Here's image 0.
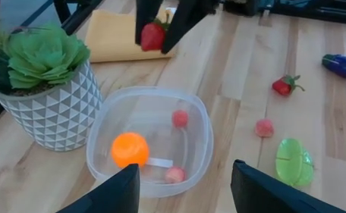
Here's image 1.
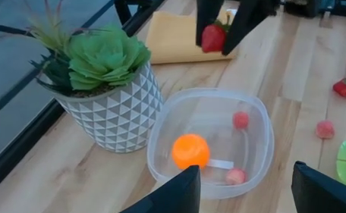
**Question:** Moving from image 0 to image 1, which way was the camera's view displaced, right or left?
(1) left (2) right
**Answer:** 1

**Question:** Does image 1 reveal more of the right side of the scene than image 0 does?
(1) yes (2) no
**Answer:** 2

